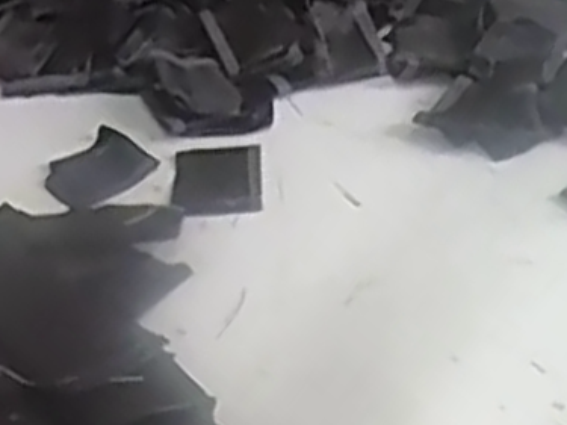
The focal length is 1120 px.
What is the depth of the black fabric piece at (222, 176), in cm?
60.5
